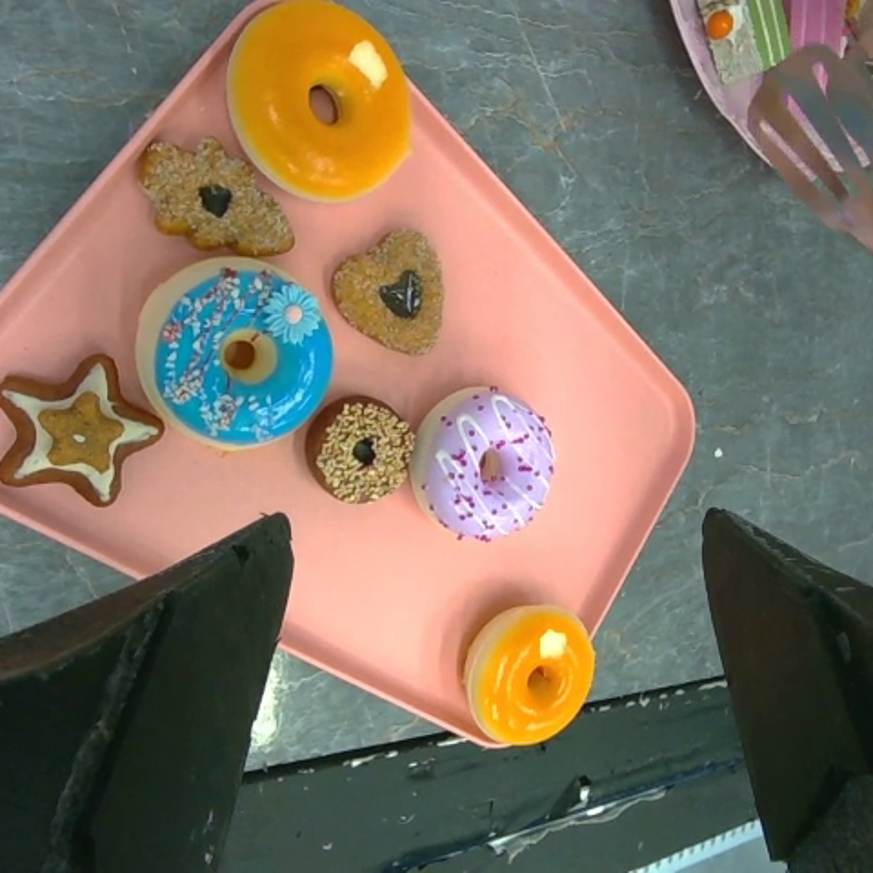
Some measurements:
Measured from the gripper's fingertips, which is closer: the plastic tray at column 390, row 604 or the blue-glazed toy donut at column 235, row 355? blue-glazed toy donut
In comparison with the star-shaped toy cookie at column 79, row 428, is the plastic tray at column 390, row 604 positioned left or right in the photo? right
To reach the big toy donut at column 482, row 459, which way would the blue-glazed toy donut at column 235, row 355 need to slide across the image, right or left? right
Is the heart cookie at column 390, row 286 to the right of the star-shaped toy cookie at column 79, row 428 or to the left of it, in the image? right
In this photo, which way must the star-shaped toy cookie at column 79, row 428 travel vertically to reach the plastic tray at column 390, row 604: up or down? down
